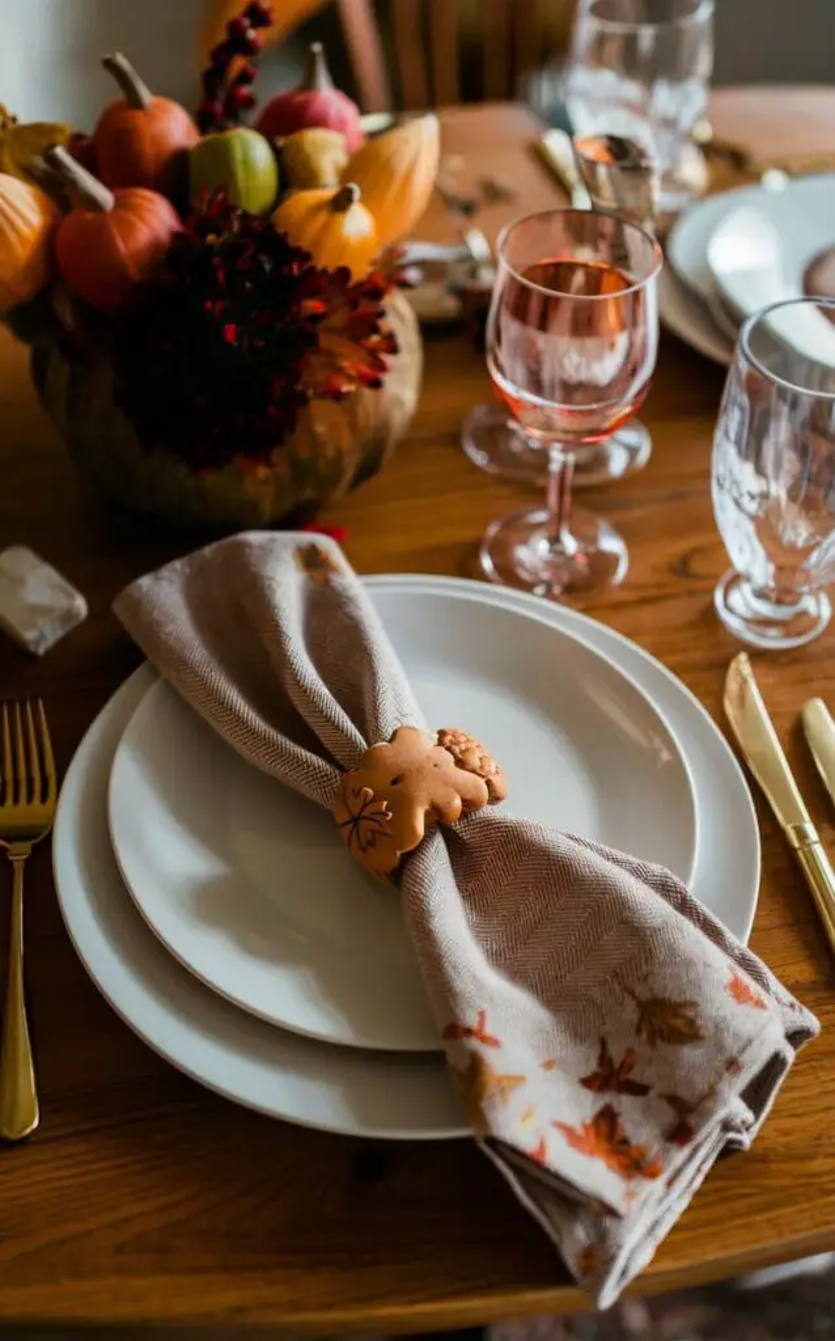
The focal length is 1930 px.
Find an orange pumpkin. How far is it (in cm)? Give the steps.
Pixel: (109, 235)
Opposite edges: (56, 146), (128, 300)
Span in pixels = √((128 - 56)² + (300 - 146)²) = 170 px
Real span ≈ 7.5 cm
Distance = focal length · real span / span in pixels = 1930 · 7.5 / 170 = 85.1 cm
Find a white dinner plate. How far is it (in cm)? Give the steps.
Pixel: (299, 1060)
Opposite edges: (111, 1001), (744, 781)
Span in pixels = √((744 - 111)² + (1001 - 781)²) = 670 px
Real span ≈ 25.4 cm
Distance = focal length · real span / span in pixels = 1930 · 25.4 / 670 = 73.2 cm
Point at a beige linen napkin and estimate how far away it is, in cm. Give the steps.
Pixel: (501, 919)
Opposite edges: (202, 550), (706, 1172)
Span in pixels = √((706 - 202)² + (1172 - 550)²) = 801 px
Real span ≈ 29.4 cm
Distance = focal length · real span / span in pixels = 1930 · 29.4 / 801 = 70.8 cm
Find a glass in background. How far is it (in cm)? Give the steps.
Pixel: (568, 381)
Opposite edges: (550, 596), (581, 212)
Span in pixels = √((581 - 550)² + (596 - 212)²) = 385 px
Real span ≈ 18.0 cm
Distance = focal length · real span / span in pixels = 1930 · 18.0 / 385 = 90.2 cm
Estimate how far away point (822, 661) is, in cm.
89.5
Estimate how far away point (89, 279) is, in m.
0.849
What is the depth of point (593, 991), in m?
0.701
